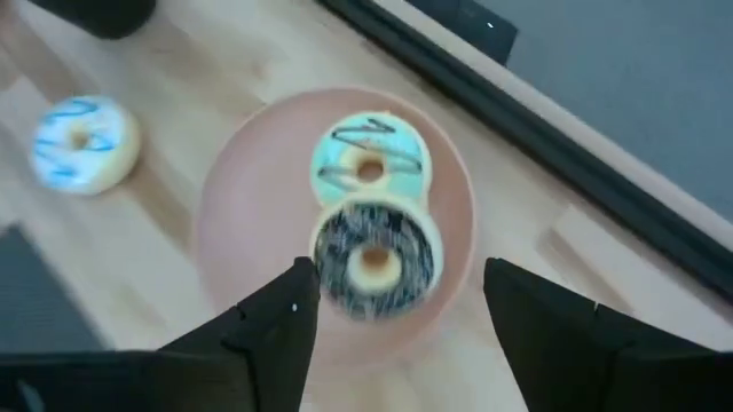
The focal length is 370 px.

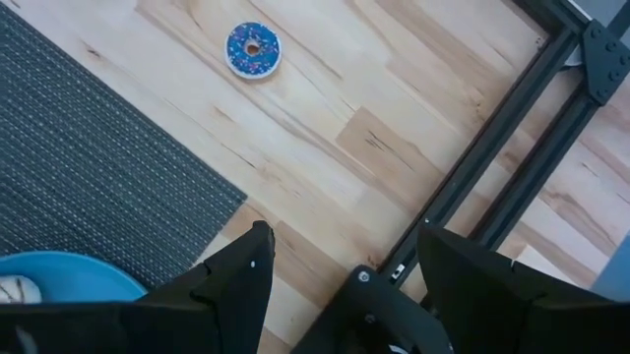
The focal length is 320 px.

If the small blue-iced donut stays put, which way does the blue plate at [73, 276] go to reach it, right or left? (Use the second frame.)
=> right
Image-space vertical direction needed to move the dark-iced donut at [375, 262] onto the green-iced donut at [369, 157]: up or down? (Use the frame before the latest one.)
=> up
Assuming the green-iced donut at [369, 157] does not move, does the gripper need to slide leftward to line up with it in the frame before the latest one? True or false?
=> true
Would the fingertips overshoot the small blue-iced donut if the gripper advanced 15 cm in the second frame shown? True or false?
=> false
